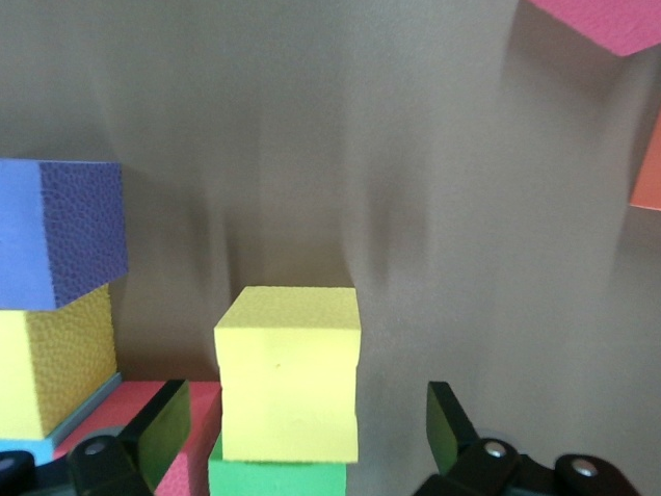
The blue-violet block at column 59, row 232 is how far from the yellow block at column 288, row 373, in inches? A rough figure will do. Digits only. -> 4
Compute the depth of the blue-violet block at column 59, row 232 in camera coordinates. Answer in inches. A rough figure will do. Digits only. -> 7
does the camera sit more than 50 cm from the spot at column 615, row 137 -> no
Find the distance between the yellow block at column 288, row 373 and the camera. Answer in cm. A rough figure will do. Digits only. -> 16
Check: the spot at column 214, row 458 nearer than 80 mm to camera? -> no
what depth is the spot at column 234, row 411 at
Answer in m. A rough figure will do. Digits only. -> 0.16
